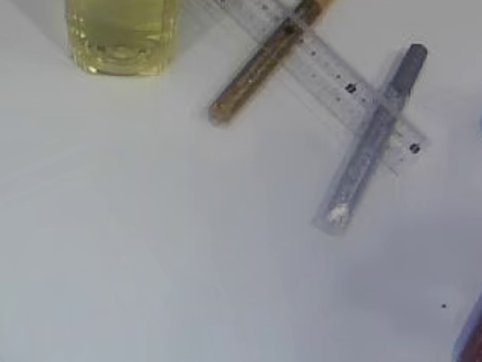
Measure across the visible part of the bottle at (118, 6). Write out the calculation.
Physical span ≈ 5.6 cm
Opposite edges: (67, 6), (177, 6)
Span in pixels = 177 - 67 = 110 px
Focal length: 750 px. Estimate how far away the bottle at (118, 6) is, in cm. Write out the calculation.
Depth = focal length · physical span / span in pixels = 750 · 5.6 / 110 = 38.2 cm
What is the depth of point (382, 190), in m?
0.429
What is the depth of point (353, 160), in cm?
42.5
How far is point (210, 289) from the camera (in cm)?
40.3
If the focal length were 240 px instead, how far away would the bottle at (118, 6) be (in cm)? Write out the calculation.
Depth = focal length · physical span / span in pixels = 240 · 5.6 / 110 = 12.2 cm
